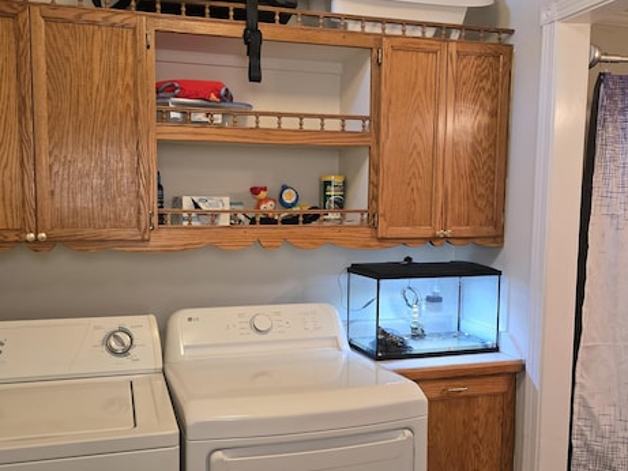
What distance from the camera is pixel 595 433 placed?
2189 mm

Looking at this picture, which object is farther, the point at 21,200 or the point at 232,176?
the point at 232,176

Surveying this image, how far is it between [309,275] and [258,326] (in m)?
0.43

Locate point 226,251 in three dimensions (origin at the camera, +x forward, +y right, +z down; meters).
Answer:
(2.20, -0.35, 0.06)

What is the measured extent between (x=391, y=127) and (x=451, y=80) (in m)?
0.29

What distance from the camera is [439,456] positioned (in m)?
2.05

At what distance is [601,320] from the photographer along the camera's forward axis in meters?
2.22

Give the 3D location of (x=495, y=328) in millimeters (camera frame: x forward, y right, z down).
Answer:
(2291, 719, 375)

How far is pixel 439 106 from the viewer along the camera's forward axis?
6.96 ft

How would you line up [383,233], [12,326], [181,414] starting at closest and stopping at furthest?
[181,414]
[12,326]
[383,233]

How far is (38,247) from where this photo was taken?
5.60 ft

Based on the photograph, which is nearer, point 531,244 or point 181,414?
point 181,414

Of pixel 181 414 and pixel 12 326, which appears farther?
pixel 12 326

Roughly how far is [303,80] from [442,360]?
121cm

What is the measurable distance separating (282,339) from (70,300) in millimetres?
799

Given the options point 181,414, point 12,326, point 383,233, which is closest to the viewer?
point 181,414

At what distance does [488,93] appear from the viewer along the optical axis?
2.20 m

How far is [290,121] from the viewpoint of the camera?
224 cm

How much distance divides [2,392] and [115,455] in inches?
20.8

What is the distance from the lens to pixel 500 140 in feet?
7.28

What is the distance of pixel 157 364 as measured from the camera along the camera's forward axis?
70.4 inches

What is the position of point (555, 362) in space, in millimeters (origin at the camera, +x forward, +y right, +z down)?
(2078, 864, 461)

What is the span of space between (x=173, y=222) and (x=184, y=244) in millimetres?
207
